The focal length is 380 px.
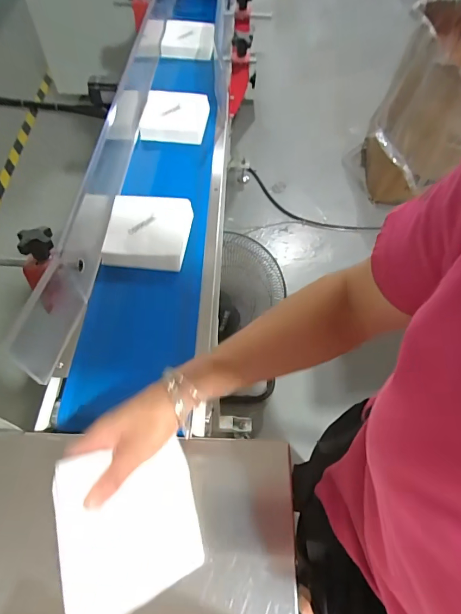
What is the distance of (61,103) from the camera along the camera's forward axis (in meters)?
2.160

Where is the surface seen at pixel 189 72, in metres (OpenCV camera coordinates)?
(-0.094, -0.543, 0.880)

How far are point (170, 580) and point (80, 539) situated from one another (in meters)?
0.087

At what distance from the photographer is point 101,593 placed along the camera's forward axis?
0.939ft

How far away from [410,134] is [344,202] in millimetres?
500

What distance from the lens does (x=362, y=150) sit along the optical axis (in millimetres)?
2017

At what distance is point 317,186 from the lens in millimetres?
1916

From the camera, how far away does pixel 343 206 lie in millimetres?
1920

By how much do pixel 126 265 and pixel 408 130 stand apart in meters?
1.363

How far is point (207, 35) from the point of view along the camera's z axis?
0.920m

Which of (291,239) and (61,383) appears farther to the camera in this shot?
(291,239)

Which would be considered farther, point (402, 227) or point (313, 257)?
point (313, 257)

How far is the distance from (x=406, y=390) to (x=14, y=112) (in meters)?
2.766

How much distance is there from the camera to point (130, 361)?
0.638 m

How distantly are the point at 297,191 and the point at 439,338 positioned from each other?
1.819 meters

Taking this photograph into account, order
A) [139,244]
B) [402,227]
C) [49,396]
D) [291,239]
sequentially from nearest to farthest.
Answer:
[402,227]
[49,396]
[139,244]
[291,239]

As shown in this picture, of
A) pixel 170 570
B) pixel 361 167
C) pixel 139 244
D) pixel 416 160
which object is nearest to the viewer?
pixel 170 570

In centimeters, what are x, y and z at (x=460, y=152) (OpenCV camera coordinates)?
(87.0, -58.5, 143.7)

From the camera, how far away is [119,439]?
1.091ft

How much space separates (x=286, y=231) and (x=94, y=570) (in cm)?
161.2

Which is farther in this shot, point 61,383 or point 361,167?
point 361,167

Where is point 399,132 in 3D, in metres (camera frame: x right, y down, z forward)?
(0.658, -0.682, 1.482)

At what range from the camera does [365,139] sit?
1995mm
